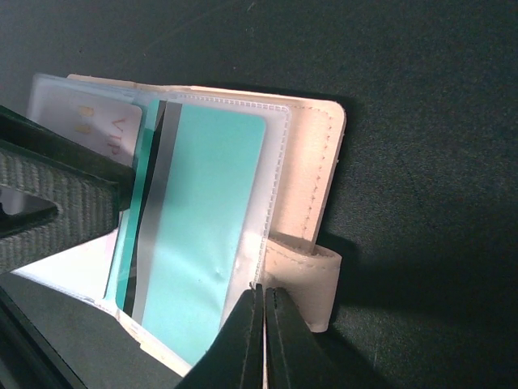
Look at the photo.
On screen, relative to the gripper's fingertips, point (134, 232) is higher.
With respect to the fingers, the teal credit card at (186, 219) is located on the left.
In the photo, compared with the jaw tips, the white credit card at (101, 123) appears higher.
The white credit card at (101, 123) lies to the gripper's left.
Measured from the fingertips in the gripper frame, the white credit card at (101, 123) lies 7.2 cm to the left, 3.9 cm up and 6.7 cm forward.
